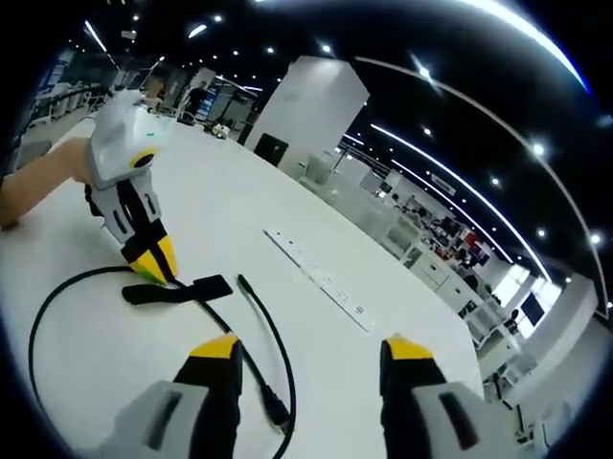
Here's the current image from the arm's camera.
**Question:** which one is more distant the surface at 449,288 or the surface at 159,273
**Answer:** surface at 449,288

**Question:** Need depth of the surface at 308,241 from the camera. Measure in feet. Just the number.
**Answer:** 1.7

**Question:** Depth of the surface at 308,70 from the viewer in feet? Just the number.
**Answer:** 7.8

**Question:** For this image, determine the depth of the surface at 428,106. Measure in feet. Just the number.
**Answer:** 8.2

